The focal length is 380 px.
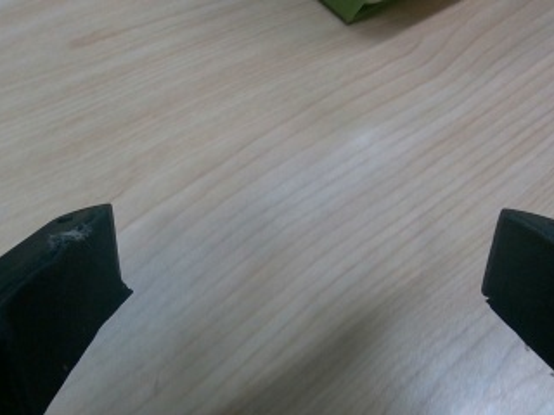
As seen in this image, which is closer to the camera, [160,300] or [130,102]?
[160,300]

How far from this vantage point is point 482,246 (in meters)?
0.145

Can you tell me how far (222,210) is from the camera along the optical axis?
0.147m

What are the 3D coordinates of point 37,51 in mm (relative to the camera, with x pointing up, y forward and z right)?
(78, 183, -120)

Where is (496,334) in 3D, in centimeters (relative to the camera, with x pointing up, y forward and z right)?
(-4.4, 13.0, 7.5)

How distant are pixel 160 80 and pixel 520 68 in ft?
0.581

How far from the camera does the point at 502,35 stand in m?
0.199

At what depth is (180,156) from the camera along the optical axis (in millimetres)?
158

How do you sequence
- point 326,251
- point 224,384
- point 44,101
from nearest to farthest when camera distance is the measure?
1. point 224,384
2. point 326,251
3. point 44,101

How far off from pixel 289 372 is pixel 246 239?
0.049m

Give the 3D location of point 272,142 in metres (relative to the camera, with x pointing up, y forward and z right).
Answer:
(0.028, 0.163, -0.002)

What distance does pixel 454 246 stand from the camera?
0.475ft

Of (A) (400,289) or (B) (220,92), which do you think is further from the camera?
(B) (220,92)

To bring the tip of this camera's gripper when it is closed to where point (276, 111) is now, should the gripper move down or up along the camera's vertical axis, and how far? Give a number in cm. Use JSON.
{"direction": "up", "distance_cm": 5.1}

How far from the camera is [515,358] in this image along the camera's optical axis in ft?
0.416

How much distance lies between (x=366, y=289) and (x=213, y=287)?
2.15 inches

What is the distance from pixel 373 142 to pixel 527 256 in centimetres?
10.2

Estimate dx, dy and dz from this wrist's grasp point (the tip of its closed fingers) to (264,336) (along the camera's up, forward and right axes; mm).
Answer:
(-36, 13, -11)

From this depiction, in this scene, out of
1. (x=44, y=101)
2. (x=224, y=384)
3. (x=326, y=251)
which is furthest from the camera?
(x=44, y=101)

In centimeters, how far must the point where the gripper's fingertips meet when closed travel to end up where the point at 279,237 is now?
3.0

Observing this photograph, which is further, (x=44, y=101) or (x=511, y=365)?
(x=44, y=101)

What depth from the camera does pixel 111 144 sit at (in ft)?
0.522

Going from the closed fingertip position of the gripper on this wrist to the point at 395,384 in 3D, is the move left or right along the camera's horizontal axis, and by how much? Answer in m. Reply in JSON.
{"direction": "right", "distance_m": 0.032}

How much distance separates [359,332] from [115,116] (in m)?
0.136

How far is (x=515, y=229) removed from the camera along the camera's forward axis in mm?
71

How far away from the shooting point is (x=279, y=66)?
184 mm

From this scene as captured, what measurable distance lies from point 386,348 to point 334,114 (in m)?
0.100
